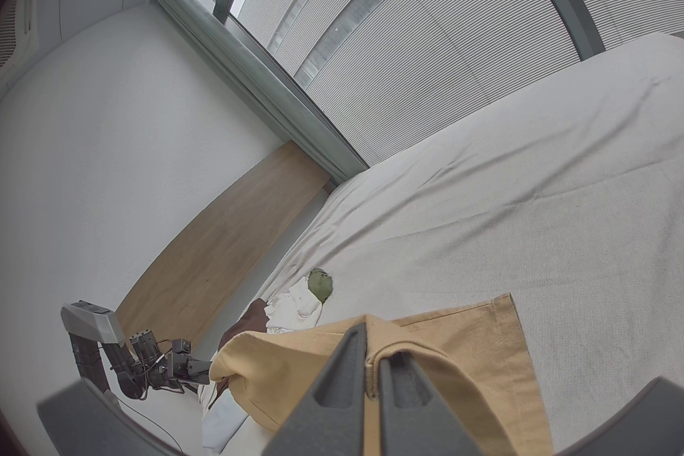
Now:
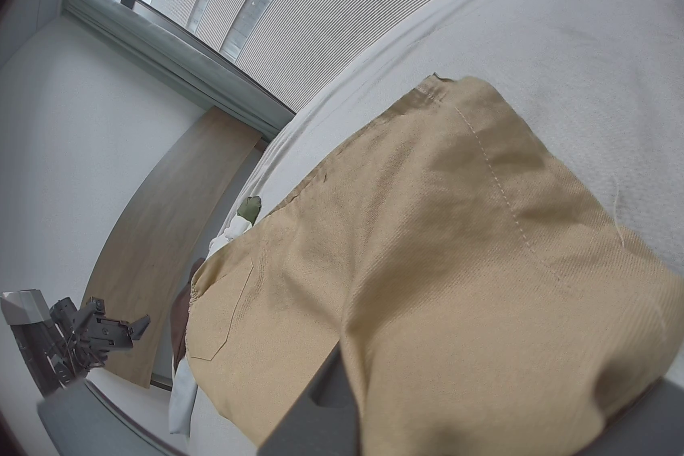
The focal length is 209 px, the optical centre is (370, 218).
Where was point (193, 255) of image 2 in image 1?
[246, 281]
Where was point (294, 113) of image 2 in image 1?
[364, 165]
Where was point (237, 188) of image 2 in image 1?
[299, 227]
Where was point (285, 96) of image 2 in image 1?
[357, 141]
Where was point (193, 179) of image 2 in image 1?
[261, 209]
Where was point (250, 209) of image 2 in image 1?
[323, 290]
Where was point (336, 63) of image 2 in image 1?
[414, 128]
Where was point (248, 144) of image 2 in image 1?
[317, 184]
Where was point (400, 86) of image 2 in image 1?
[490, 274]
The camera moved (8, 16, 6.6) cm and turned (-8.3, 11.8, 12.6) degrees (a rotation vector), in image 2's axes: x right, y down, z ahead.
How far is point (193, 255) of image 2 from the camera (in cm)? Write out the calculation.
In image 1: (246, 281)
Lens distortion: too large to triangulate
Depth by eye: about 78.0 cm
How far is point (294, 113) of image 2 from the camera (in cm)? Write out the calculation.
In image 1: (364, 165)
Lens distortion: too large to triangulate
Depth by eye: about 117.4 cm
